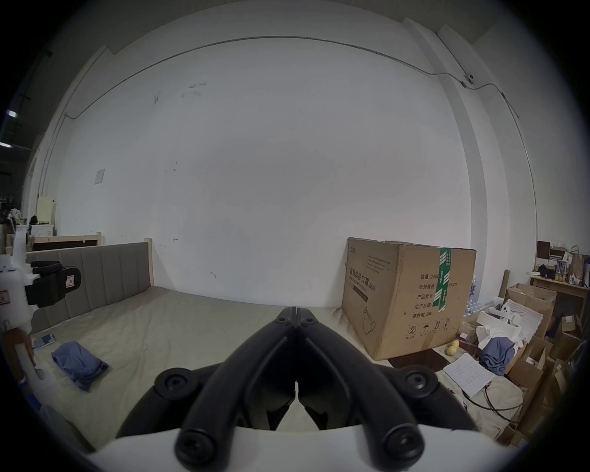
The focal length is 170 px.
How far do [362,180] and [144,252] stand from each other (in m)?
1.74

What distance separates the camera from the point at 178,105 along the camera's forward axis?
108.7cm

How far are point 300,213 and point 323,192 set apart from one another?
0.21m

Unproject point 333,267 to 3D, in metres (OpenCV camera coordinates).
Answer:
(0.265, 0.213, 1.175)

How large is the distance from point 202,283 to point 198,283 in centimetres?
3.2

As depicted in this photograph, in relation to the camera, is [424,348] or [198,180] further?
[198,180]

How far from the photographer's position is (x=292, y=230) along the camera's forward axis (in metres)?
1.16

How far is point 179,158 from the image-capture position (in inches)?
43.80

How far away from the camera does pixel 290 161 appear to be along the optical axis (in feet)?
3.75

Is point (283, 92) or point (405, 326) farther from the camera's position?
point (283, 92)

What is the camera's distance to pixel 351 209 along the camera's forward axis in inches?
45.87

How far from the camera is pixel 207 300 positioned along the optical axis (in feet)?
3.45

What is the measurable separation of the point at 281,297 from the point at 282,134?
116.6 centimetres

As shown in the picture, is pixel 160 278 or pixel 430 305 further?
pixel 160 278

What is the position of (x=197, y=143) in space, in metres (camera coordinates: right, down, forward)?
(-0.765, -0.735, 1.114)

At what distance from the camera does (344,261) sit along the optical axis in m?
1.18

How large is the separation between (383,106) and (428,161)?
62.7 centimetres

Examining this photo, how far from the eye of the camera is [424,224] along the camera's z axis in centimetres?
118.3

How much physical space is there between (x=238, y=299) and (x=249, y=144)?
1.12 m

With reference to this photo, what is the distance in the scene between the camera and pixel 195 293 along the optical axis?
3.751 ft

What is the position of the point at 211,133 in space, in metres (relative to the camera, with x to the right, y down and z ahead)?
(-0.648, -0.801, 1.116)
